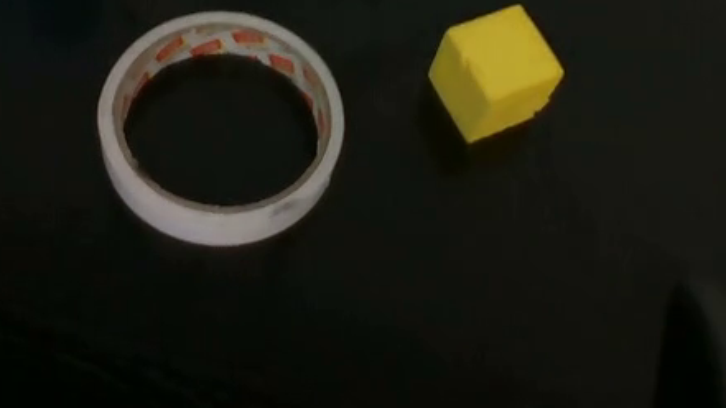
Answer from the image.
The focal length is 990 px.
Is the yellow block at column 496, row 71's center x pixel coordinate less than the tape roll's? no
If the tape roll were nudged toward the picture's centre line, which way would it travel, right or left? right
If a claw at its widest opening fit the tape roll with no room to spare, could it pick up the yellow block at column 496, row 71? yes
